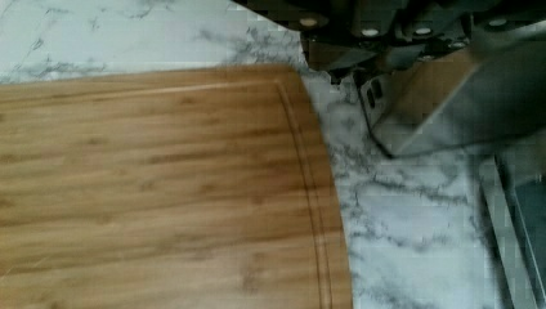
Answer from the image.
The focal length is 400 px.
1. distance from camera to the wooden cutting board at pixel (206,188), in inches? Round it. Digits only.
13
